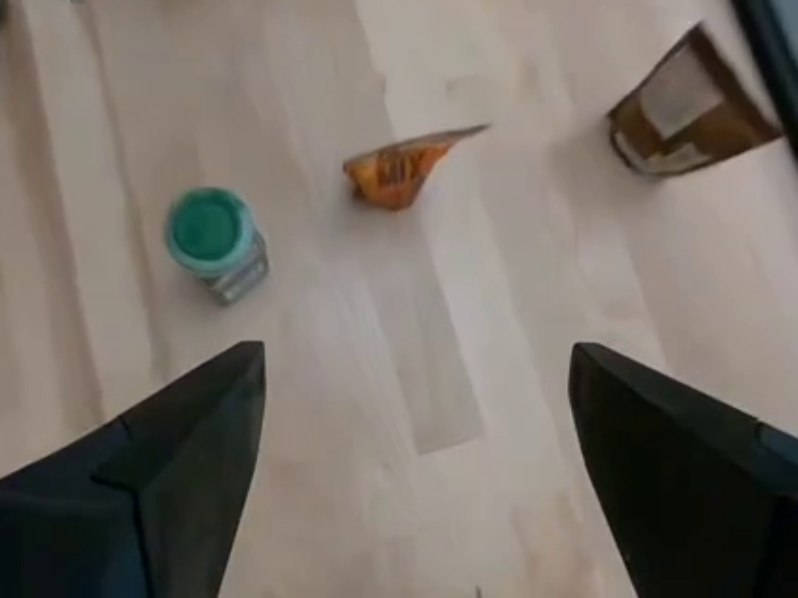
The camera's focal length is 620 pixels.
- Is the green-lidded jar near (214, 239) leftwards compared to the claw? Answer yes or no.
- Yes
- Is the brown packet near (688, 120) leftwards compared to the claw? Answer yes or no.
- No
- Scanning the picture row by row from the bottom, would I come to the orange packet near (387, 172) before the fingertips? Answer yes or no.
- No.
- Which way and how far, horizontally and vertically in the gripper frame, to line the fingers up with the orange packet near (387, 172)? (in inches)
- The sideways and vertical offset from the gripper's axis to the orange packet near (387, 172) is 0.3 in right and 1.2 in down.
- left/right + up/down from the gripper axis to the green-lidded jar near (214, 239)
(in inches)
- The gripper should go 3.3 in left and 1.8 in down.
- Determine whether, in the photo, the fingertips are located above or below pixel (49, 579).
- The fingertips appear above pixel (49, 579) in the photo.
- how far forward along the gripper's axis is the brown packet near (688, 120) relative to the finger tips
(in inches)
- Roughly 11.9 in ahead of the tips.
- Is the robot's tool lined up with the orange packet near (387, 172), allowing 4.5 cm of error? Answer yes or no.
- Yes
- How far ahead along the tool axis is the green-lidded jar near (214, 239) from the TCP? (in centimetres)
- Still 20.3 cm.
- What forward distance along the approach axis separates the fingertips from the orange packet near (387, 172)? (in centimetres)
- The orange packet near (387, 172): 28.4 cm.
